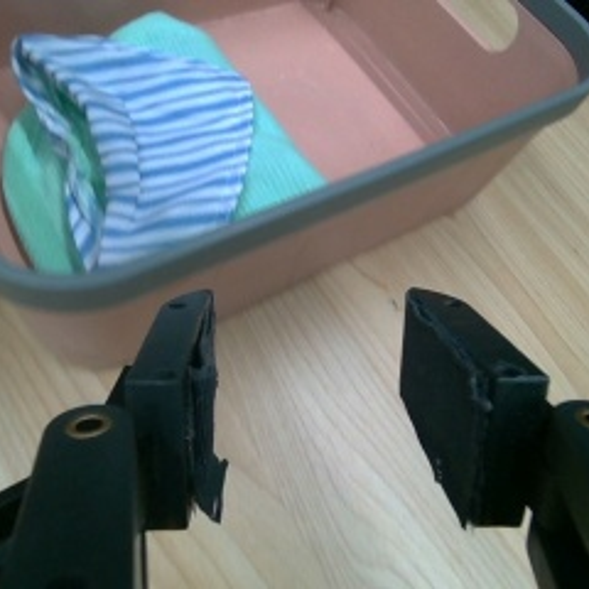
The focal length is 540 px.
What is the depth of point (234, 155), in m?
0.24
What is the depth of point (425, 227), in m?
0.29
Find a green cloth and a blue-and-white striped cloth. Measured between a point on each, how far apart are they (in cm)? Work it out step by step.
Green cloth: pixel (285, 177), depth ≈ 24.6 cm
Blue-and-white striped cloth: pixel (165, 106), depth ≈ 24.6 cm
Offset in the image plane ≈ 6.5 cm
Depth offset = 24.6 - 24.6 = 0.0 cm
Distance = √(offset in the image plane² + depth offset²) = √(6.5² + 0.0²) = 6.5 cm
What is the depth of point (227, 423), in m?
0.22
